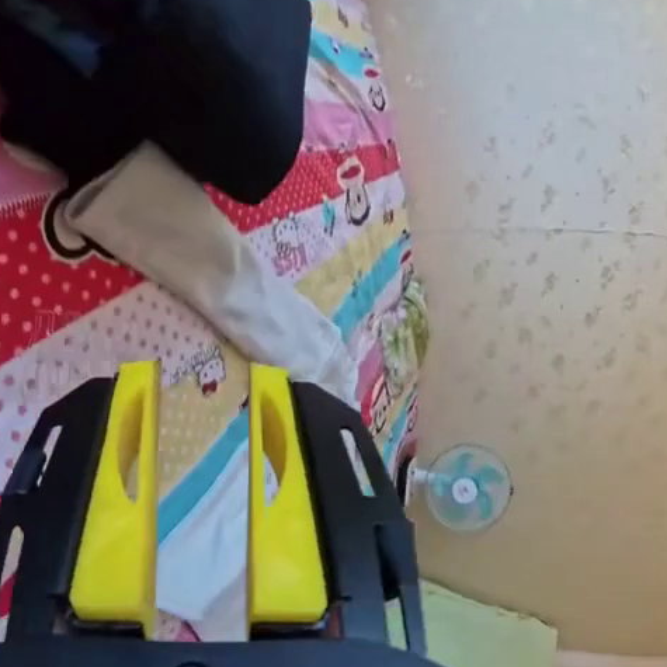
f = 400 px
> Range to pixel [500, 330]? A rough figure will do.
140 centimeters
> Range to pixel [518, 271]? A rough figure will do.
131 centimeters
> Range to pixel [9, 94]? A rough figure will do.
19 centimeters
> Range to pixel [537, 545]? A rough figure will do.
164 centimeters
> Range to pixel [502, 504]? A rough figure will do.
132 centimeters
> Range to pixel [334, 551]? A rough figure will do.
7 centimeters
